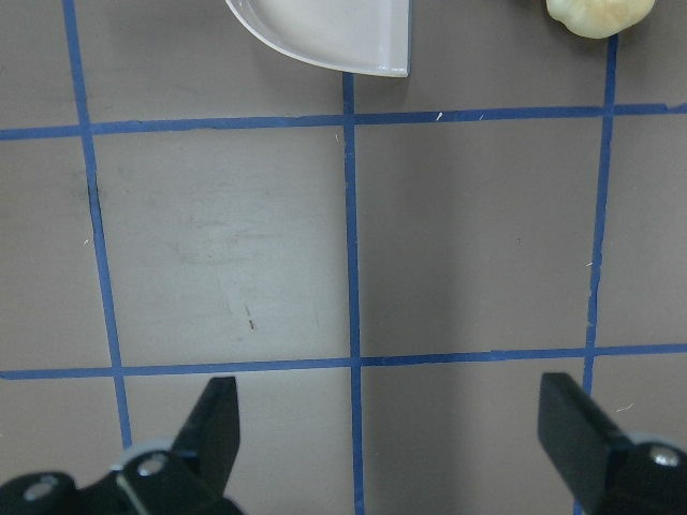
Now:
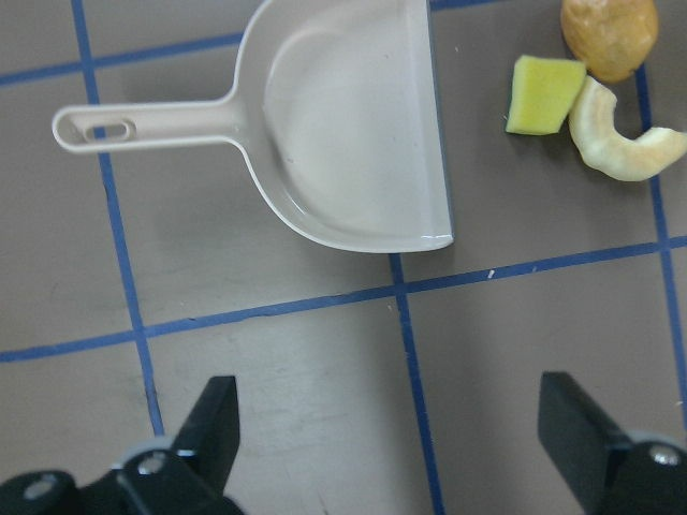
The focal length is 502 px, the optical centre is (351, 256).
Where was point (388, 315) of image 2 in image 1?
[334, 144]
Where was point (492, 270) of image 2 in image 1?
[440, 113]
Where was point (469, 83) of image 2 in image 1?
out of view
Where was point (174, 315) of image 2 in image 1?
[121, 115]
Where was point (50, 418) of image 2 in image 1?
out of view
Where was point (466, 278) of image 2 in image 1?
[414, 117]
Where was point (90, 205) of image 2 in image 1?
out of view
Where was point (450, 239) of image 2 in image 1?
[405, 73]
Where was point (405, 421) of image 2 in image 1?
[337, 249]
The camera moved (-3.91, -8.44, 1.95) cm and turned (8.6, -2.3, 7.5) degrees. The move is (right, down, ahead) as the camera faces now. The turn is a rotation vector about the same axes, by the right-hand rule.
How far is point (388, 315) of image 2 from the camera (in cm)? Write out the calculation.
Same point in image 1: (334, 144)
Lens distortion: small
Without the rotation = (334, 144) rotated by (-8.6, 2.3, -7.5) degrees = (345, 223)
Shift in y = 223 − 315 = -92 px
Pixels from centre = 223 − 256 = -33 px
Depth = (focal length × move down − pixels from centre × move ahead) / shift = (502 × (-8.44) − (-33) × 1.95) / (-92) = (-4236.88 − (-64.35)) / (-92) = -4172.53 / (-92) = 45.4 cm
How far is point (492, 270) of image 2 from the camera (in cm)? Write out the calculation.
Same point in image 1: (440, 113)
Lens distortion: small
Without the rotation = (440, 113) rotated by (-8.6, 2.3, -7.5) degrees = (444, 179)
Shift in y = 179 − 270 = -91 px
Pixels from centre = 179 − 256 = -77 px
Depth = (focal length × move down − pixels from centre × move ahead) / shift = (502 × (-8.44) − (-77) × 1.95) / (-91) = (-4236.88 − (-150.15)) / (-91) = -4086.73 / (-91) = 44.9 cm
